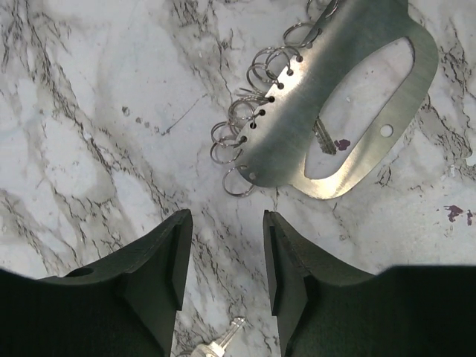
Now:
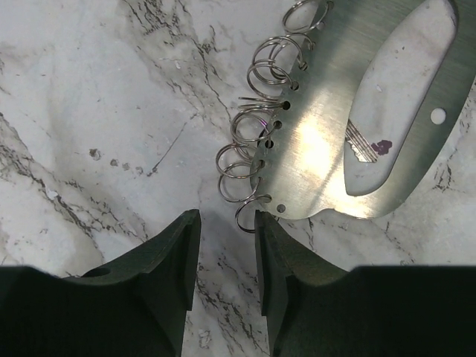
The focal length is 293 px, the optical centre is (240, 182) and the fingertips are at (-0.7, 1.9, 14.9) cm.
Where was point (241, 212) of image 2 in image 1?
[227, 177]
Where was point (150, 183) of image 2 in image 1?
[163, 140]
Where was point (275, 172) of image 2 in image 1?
[254, 148]
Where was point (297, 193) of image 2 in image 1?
[268, 167]
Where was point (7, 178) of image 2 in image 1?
[56, 117]
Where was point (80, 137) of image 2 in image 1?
[117, 97]
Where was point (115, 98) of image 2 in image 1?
[149, 71]
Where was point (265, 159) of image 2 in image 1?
[247, 136]
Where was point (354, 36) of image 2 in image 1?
[334, 56]
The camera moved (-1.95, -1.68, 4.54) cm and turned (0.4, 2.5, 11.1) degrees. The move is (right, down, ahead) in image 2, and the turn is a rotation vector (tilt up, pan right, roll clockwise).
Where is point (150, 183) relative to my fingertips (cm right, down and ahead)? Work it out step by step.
Match in image 1: (163, 140)
Lens distortion: small
Corrected for the turn = (163, 140) rotated by (-0.4, -2.5, -11.1) degrees = (143, 159)
Disparity in y = 159 − 183 = -24 px
Pixels from centre = 159 − 182 = -23 px
Depth = (focal length × move down − pixels from centre × move ahead) / disparity = (293 × (-1.68) − (-23) × 4.54) / (-24) = (-492.24 − (-104.42)) / (-24) = -387.82 / (-24) = 16.2 cm
Right of the camera = (x − centre x) × depth / focal length = (150 − 240) × 16.2 / 293 = -5.0 cm
Down from the camera = (y − centre y) × depth / focal length = (183 − 182) × 16.2 / 293 = 0.1 cm
Offset = (right, down, depth) − fingertips = (-5.0, 0.1, 16.2) − (-0.7, 1.9, 14.9) = (-4.3, -1.8, 1.3) cm
If I closed now, would that point be between the fingertips? no
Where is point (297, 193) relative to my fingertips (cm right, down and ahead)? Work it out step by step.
Match in image 1: (268, 167)
Lens distortion: small
Corrected for the turn = (268, 167) rotated by (-0.4, -2.5, -11.1) degrees = (252, 165)
Disparity in x = 252 − 297 = -45 px
Pixels from centre = 252 − 240 = 12 px
Depth = (focal length × move right − pixels from centre × move ahead) / disparity = (293 × (-1.95) − 12 × 4.54) / (-45) = (-571.35 − 54.48) / (-45) = -625.83 / (-45) = 13.9 cm
Right of the camera = (x − centre x) × depth / focal length = (297 − 240) × 13.9 / 293 = 2.7 cm
Down from the camera = (y − centre y) × depth / focal length = (193 − 182) × 13.9 / 293 = 0.5 cm
Offset = (right, down, depth) − fingertips = (2.7, 0.5, 13.9) − (-0.7, 1.9, 14.9) = (3.4, -1.4, -1.0) cm
If I closed now, would that point be between the fingertips? maybe
